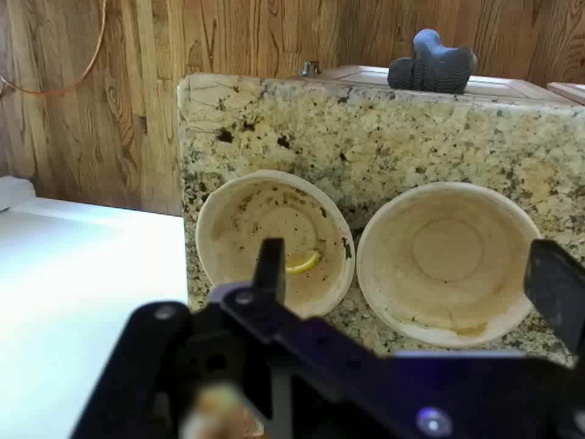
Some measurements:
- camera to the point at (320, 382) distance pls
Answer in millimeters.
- 83mm
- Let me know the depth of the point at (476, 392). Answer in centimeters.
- 8.4cm
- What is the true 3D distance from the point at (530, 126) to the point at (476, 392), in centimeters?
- 46.6cm
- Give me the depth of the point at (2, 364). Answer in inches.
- 46.7in
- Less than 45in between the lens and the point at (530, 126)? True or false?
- True
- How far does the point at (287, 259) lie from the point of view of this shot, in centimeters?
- 61.3cm
